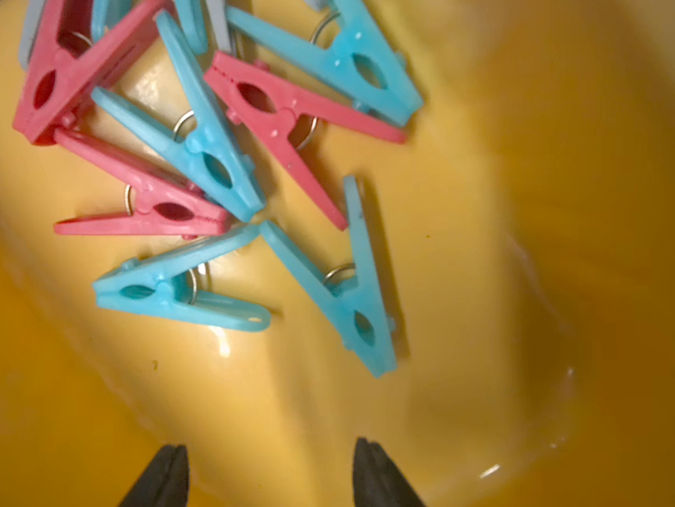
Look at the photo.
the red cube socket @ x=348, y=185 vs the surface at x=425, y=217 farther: Not in frame
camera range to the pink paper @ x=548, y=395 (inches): Not found
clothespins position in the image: x=205, y=136
